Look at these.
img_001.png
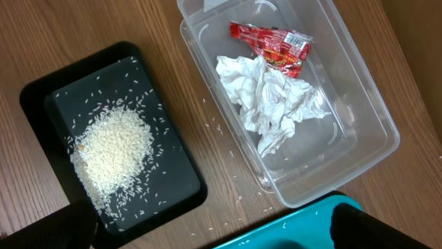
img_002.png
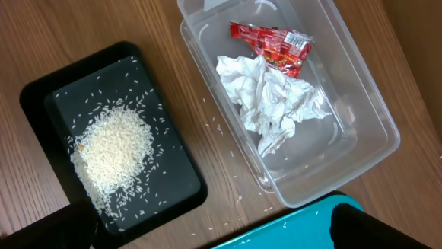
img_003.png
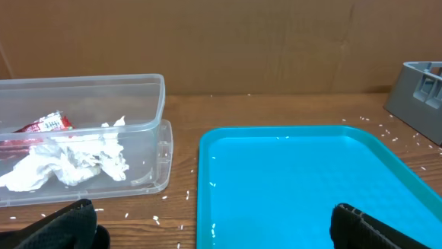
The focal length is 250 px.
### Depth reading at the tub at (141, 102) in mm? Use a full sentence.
In camera coordinates, the tub at (141, 102) has a depth of 453 mm.

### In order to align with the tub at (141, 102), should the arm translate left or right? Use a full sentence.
Relative to the gripper, the tub at (141, 102) is on the left.

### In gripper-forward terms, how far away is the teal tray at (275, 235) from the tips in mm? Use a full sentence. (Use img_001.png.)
Along the gripper's pointing direction, the teal tray at (275, 235) lies ahead of the fingertips by 219 mm.

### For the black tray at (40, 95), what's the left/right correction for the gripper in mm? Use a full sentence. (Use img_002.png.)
With respect to the gripper tips, the lateral displacement of the black tray at (40, 95) is 268 mm to the left.

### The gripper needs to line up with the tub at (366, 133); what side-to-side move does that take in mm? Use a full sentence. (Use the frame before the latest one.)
The side-to-side move that centers the gripper on the tub at (366, 133) is 237 mm to the right.

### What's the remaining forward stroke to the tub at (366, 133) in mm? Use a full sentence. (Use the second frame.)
Along the gripper's pointing direction, the tub at (366, 133) lies ahead of the fingertips by 270 mm.

